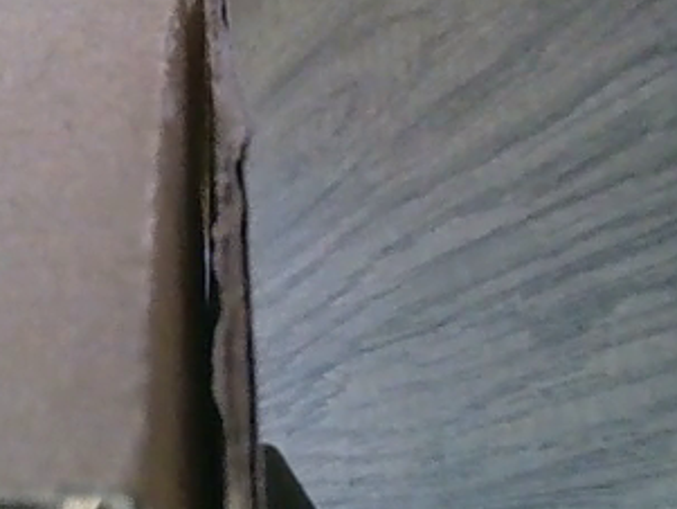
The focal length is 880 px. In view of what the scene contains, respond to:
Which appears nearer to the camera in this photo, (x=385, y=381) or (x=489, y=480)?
(x=489, y=480)

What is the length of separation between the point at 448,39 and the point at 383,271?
0.060 m

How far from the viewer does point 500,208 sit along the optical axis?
0.196 m

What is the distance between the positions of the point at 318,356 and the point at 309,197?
4.8 centimetres

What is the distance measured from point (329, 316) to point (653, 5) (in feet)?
0.396

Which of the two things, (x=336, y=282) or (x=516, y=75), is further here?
(x=336, y=282)

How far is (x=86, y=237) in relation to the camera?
9.1cm

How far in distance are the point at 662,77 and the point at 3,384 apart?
0.426 feet

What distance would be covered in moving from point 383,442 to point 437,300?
3.9 cm

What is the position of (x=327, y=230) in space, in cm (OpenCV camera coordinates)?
(-0.4, -0.7, 25.7)

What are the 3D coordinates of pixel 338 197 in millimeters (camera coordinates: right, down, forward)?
(-1, -17, 253)

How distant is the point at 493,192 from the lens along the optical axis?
7.84 inches

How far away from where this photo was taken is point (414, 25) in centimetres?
23.0

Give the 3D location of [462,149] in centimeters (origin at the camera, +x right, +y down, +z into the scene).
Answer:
(2.8, -2.5, 20.9)

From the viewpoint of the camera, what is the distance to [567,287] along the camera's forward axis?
17.9cm

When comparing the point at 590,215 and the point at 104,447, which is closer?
the point at 104,447

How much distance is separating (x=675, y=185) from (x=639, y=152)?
1.0 cm

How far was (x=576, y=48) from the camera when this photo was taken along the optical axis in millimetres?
182

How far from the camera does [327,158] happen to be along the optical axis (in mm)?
262

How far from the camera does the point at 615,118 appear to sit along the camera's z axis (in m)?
0.172

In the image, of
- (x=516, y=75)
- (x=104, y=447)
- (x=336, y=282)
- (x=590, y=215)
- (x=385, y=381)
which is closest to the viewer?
(x=104, y=447)

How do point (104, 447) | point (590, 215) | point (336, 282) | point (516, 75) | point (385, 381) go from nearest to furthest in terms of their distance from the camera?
point (104, 447)
point (590, 215)
point (516, 75)
point (385, 381)
point (336, 282)

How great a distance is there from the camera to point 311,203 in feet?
0.874
